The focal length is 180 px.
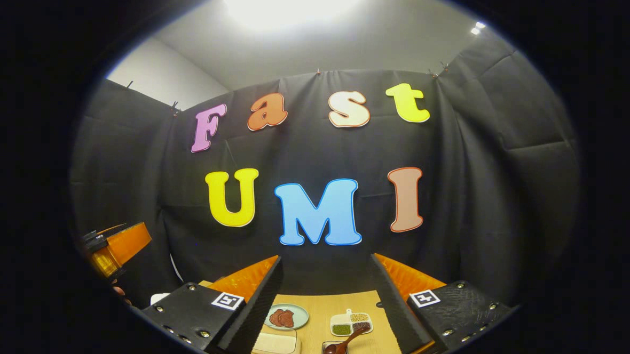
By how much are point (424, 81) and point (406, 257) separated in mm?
1068

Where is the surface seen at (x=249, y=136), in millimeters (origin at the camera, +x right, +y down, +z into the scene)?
(-325, -229, 789)

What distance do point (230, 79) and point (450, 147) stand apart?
253.6 cm

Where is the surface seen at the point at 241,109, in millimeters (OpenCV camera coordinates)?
(-420, -435, 838)

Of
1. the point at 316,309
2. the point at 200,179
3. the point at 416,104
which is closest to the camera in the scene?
the point at 316,309

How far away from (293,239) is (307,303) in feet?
1.178

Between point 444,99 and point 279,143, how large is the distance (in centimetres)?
90.5

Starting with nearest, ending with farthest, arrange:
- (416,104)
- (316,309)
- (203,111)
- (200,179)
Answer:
(316,309) → (416,104) → (200,179) → (203,111)

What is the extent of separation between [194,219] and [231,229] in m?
0.260

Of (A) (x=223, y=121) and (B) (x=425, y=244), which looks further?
(A) (x=223, y=121)

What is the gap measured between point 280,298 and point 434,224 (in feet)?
2.644

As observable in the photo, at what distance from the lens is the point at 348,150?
69.4cm

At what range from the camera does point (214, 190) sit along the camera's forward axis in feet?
2.489

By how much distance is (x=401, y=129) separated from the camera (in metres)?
0.670

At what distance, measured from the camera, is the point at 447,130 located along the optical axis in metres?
0.607

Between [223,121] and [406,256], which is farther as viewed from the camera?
[223,121]

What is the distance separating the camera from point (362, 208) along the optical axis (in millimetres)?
644

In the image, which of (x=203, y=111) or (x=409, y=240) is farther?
(x=203, y=111)

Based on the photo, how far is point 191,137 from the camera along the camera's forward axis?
0.815 metres

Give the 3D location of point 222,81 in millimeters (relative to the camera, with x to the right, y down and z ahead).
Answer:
(-1328, -1543, 1809)

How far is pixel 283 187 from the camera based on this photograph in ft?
2.336

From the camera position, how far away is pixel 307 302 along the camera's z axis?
57.5 centimetres

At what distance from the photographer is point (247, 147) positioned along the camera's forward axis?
779mm
